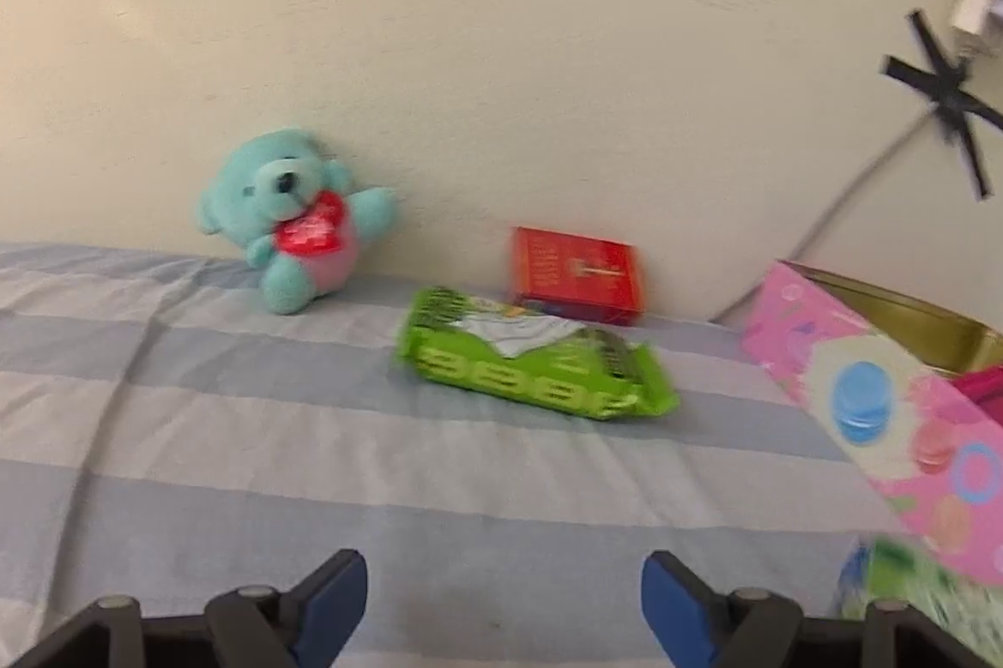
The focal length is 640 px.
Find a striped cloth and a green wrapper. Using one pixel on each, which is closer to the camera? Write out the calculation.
Striped cloth: pixel (57, 424), depth ≈ 20.0 cm
Green wrapper: pixel (457, 340), depth ≈ 27.7 cm
Depths: 20.0 < 27.7
Answer: striped cloth
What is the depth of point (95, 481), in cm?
18.3
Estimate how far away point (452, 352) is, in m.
0.28
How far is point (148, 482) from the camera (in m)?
0.19
